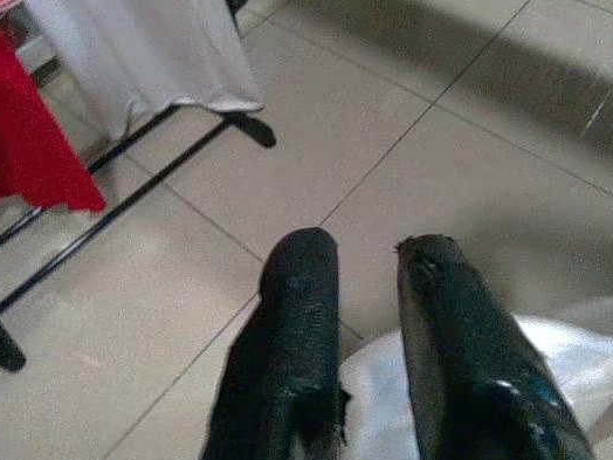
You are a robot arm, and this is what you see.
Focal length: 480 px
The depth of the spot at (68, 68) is 85.0 cm.
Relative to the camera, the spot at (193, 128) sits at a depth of 108.6 cm.
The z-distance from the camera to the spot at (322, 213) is 94.9 cm.
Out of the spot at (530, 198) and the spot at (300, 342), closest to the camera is the spot at (300, 342).
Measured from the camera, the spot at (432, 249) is 8.0 cm away.
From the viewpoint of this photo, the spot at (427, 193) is 95.2 cm away.
